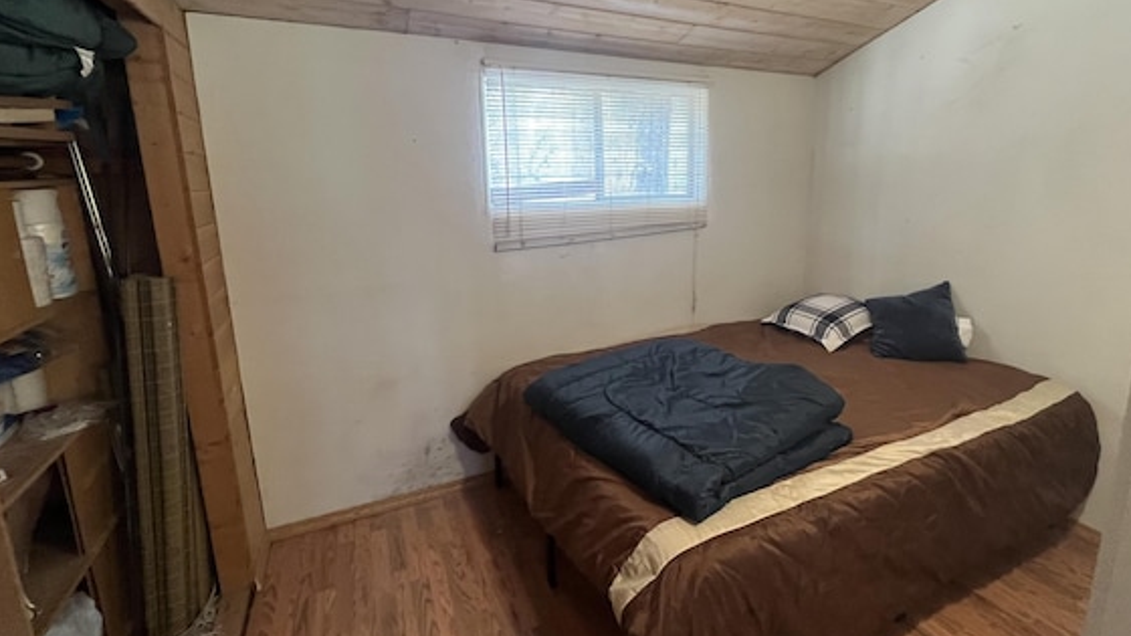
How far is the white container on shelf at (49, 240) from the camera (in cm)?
139.8
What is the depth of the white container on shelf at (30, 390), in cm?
143.3
